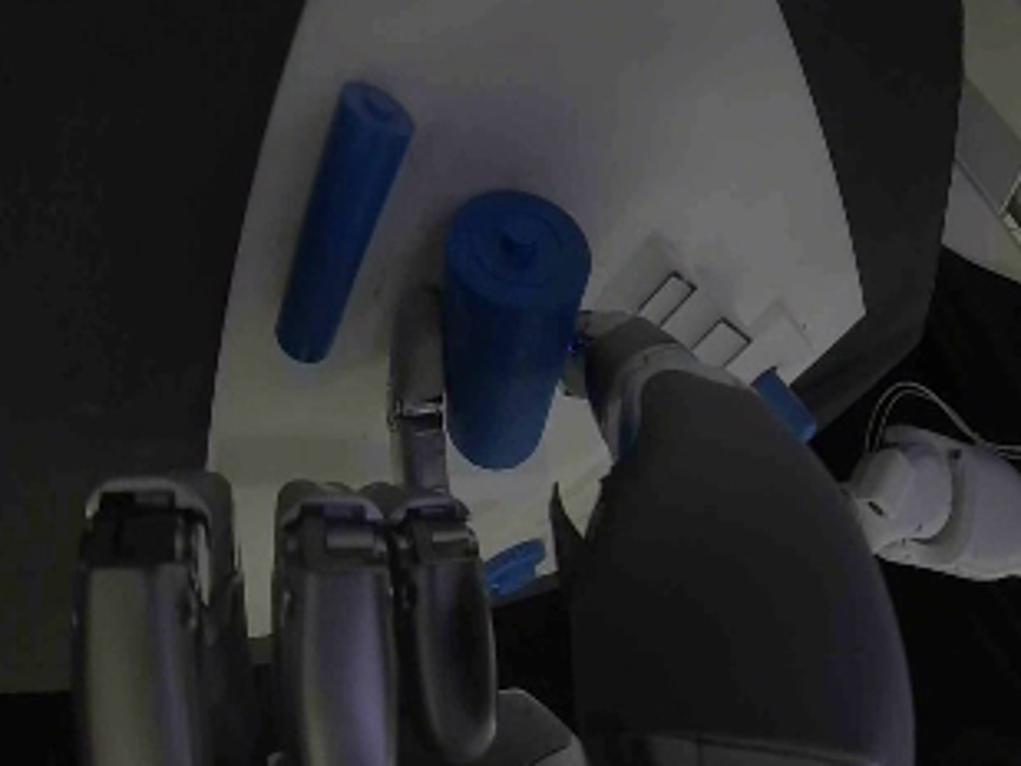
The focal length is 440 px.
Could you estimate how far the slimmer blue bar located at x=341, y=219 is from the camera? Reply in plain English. Looking through the camera, the slimmer blue bar located at x=341, y=219 is about 7.5 centimeters away.
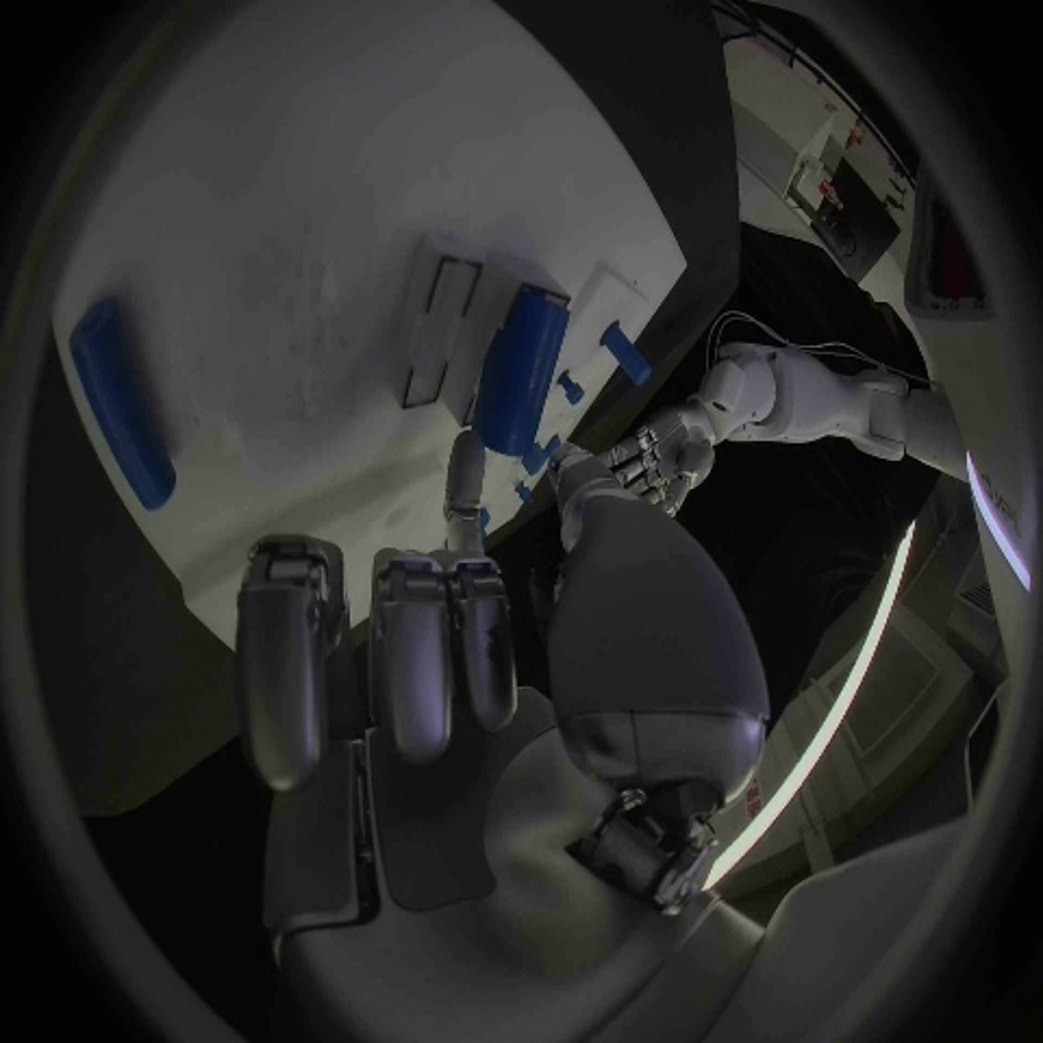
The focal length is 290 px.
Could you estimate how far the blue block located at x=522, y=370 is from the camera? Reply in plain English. Looking through the camera, the blue block located at x=522, y=370 is about 11.5 centimeters away.
